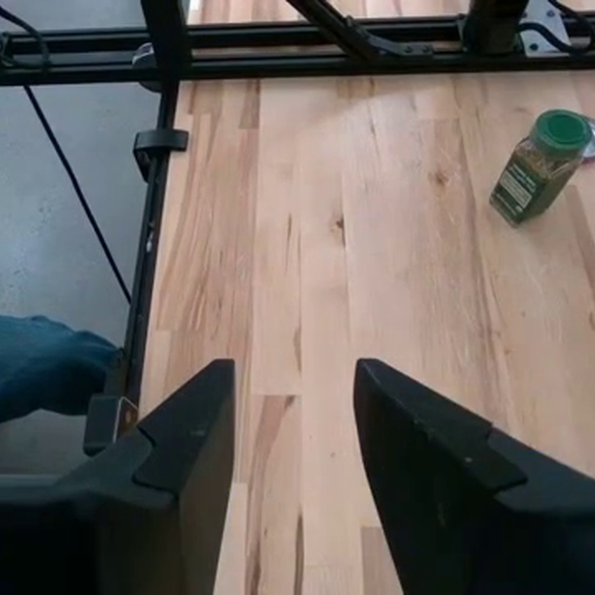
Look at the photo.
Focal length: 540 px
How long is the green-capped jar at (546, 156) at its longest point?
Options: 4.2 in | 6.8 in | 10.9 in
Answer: 4.2 in
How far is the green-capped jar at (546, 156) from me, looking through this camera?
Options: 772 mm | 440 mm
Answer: 440 mm
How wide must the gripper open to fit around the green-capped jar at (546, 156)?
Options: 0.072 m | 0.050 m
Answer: 0.050 m
